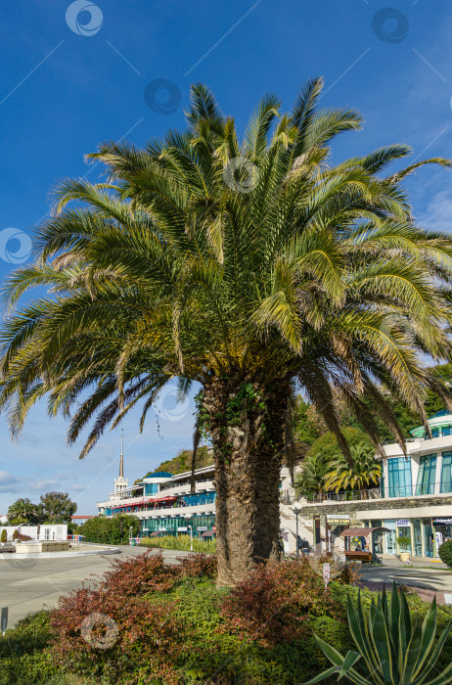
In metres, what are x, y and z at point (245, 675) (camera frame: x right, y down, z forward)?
(0.25, 4.33, 7.09)

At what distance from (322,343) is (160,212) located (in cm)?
418

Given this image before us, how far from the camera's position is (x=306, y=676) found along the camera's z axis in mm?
7219

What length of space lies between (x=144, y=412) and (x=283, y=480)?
46631mm

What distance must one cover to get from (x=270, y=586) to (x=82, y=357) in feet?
18.3

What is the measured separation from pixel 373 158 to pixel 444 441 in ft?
93.1

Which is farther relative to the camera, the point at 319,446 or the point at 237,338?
the point at 319,446

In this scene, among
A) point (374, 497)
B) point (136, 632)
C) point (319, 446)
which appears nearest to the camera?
point (136, 632)

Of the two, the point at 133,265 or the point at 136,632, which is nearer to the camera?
the point at 136,632

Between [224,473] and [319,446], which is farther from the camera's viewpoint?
[319,446]

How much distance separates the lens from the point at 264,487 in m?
11.0

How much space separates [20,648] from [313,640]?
14.8 feet

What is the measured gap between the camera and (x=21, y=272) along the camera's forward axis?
939 centimetres

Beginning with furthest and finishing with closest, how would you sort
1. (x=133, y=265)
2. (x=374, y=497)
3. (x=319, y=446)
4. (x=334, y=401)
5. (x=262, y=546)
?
(x=319, y=446) → (x=374, y=497) → (x=334, y=401) → (x=262, y=546) → (x=133, y=265)

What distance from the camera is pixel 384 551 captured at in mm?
39031

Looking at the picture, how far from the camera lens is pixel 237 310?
9.84 meters

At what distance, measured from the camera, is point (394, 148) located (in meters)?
10.5

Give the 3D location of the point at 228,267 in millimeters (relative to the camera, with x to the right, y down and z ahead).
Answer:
(43, -1309, 9539)

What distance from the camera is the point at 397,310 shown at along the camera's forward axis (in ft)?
32.1

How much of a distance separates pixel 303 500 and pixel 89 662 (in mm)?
43752

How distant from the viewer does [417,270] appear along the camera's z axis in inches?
333

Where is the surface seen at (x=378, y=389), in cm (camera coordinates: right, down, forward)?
(383, 119, 1372)

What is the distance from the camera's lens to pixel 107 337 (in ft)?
34.0
